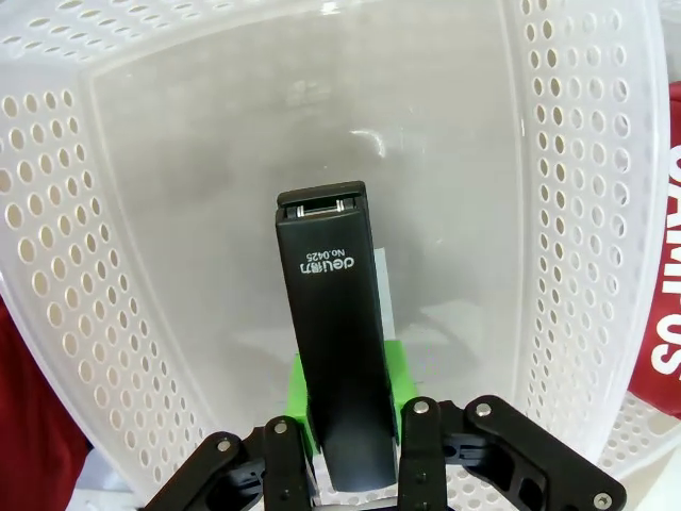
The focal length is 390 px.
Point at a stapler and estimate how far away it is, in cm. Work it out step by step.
Location: (332, 320)
Opposite edges: (297, 344), (383, 333)
Size in pixels = sqrt((383 - 297)**2 + (344 - 333)**2) = 87 px
Physical size ~ 2.7 cm
Depth = focal length * physical size / size in pixels = 390 * 2.7 / 87 = 12.1 cm
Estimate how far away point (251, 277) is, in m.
0.168
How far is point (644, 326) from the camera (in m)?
0.118
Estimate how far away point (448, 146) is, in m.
0.154
